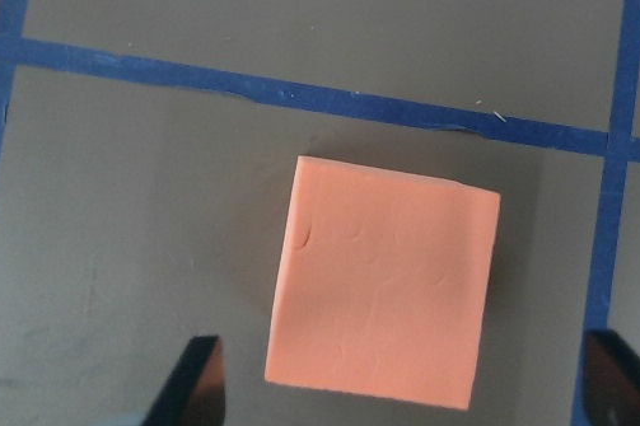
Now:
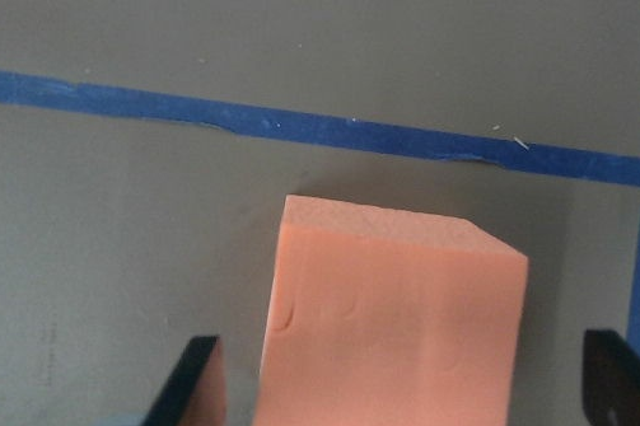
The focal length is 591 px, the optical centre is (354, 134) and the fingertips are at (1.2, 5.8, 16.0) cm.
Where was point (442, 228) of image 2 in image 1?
[432, 180]
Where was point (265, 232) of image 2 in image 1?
[279, 186]
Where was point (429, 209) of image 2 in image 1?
[421, 171]
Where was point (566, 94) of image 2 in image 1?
[539, 75]
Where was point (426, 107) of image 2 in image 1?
[419, 83]
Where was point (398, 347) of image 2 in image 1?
[394, 263]
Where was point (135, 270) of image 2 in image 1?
[166, 217]
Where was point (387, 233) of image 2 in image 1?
[387, 175]
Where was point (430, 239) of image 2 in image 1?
[422, 181]
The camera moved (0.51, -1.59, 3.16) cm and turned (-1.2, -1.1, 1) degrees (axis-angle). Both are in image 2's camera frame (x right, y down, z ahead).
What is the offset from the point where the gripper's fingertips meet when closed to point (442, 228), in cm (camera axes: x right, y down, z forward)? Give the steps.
In image 1: (432, 180)
Lens distortion: small
Without the rotation = (432, 180) rotated by (1.2, 1.1, -1) degrees = (444, 166)
Parallax in y = 166 - 228 = -62 px
Pixels from centre = 166 - 134 = 32 px
Depth = (focal length * move down - pixels from centre * move ahead) / parallax = (591 * (-1.59) - 32 * 3.16) / (-62) = (-939.69 - 101.12) / (-62) = -1040.81 / (-62) = 16.8 cm
Right of the camera = (x - centre x) * depth / focal length = (442 - 354) * 16.8 / 591 = 2.5 cm
Down from the camera = (y - centre y) * depth / focal length = (228 - 134) * 16.8 / 591 = 2.7 cm
From the fingertips = (right, down, depth) - fingertips = (2.5, 2.7, 16.8) - (1.2, 5.8, 16.0) = (1.3, -3.1, 0.8) cm
Between the fingers? no
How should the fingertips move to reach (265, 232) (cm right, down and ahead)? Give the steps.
In image 1: (279, 186)
Lens distortion: small
Without the rotation = (279, 186) rotated by (1.2, 1.1, -1) degrees = (291, 175)
Parallax in y = 175 - 232 = -57 px
Pixels from centre = 175 - 134 = 41 px
Depth = (focal length * move down - pixels from centre * move ahead) / parallax = (591 * (-1.59) - 41 * 3.16) / (-57) = (-939.69 - 129.56) / (-57) = -1069.25 / (-57) = 18.8 cm
Right of the camera = (x - centre x) * depth / focal length = (265 - 354) * 18.8 / 591 = -2.8 cm
Down from the camera = (y - centre y) * depth / focal length = (232 - 134) * 18.8 / 591 = 3.1 cm
From the fingertips = (right, down, depth) - fingertips = (-2.8, 3.1, 18.8) - (1.2, 5.8, 16.0) = (-4.0, -2.7, 2.8) cm
Between the fingers? no
